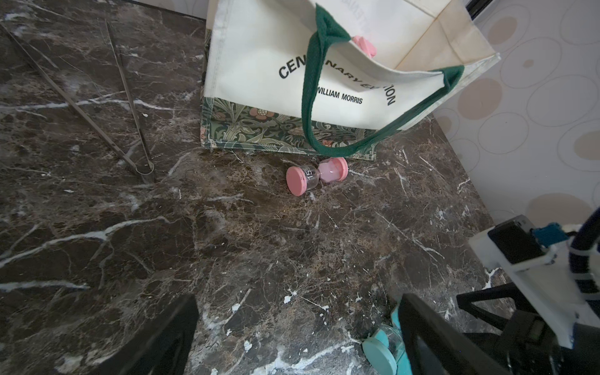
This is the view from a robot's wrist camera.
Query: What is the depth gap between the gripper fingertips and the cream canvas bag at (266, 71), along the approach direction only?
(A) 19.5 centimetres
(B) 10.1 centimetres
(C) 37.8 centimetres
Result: A
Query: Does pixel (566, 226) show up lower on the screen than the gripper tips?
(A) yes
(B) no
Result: B
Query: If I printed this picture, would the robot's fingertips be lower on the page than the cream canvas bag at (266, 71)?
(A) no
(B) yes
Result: B
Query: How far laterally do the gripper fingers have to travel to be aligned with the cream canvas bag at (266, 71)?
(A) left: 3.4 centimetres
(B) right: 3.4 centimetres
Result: A
